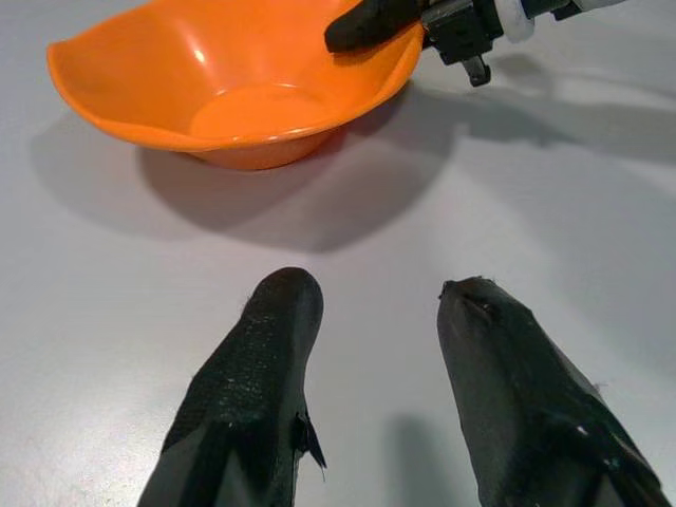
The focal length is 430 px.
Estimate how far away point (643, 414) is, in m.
0.15
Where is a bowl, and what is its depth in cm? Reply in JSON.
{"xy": [233, 86], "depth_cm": 29.9}
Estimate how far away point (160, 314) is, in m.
0.18
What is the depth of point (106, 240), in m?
0.21
